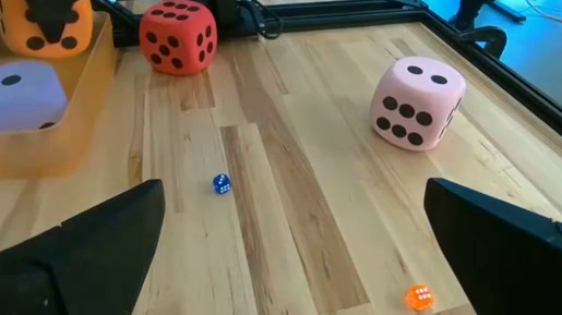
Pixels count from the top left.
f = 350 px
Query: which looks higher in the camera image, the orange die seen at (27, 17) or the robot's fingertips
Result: the orange die seen at (27, 17)
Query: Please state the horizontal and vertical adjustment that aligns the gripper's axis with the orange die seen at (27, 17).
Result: 25.3 centimeters left, then 3.7 centimeters up
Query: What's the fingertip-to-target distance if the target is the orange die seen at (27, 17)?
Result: 37.1 centimeters
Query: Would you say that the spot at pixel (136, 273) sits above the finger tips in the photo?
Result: no
